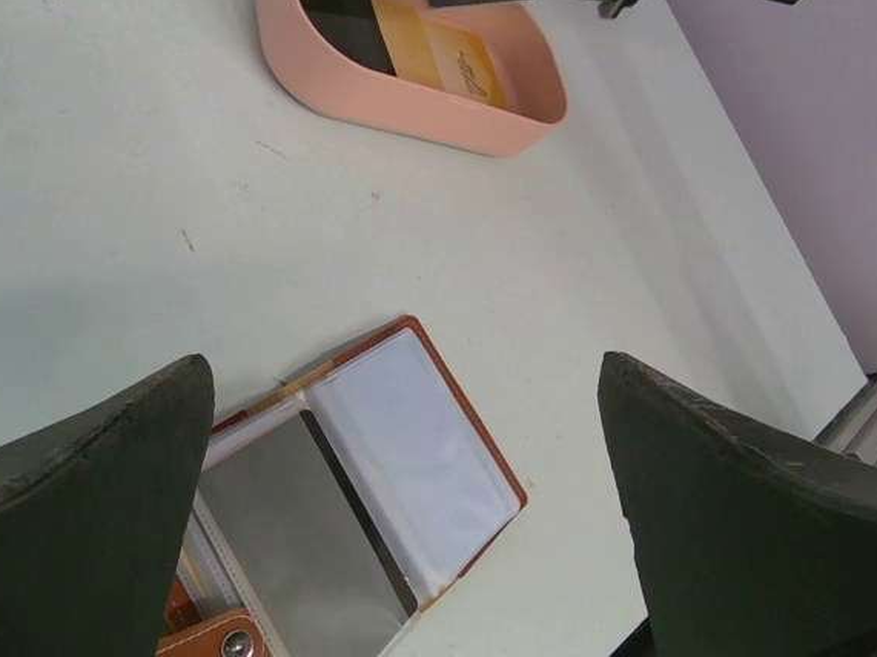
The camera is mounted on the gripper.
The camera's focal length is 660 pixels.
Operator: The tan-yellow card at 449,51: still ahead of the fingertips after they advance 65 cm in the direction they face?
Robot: No
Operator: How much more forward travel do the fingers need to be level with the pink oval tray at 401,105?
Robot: 0.200 m
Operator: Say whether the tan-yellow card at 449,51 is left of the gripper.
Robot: No
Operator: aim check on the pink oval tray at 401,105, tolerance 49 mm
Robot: No
